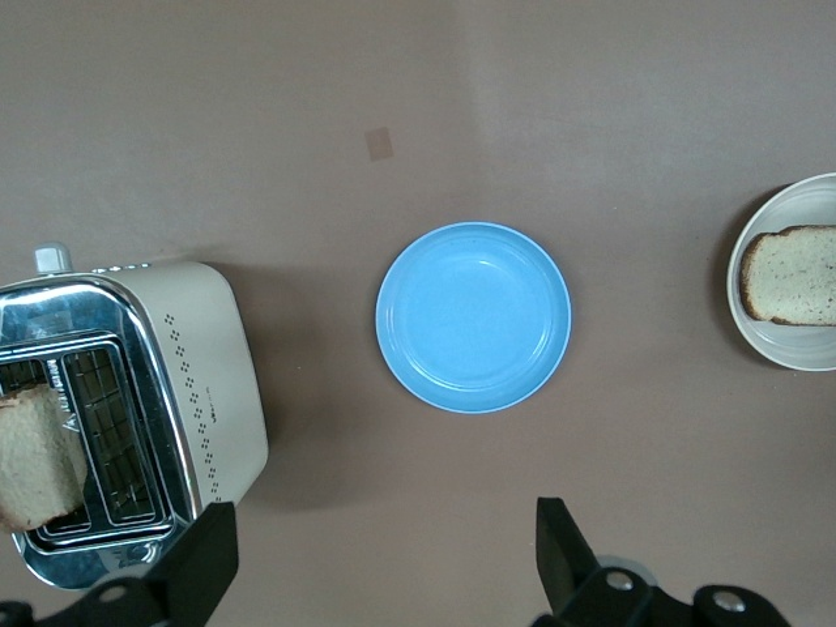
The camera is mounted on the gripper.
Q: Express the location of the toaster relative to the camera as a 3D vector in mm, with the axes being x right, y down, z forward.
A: (-207, 19, 365)
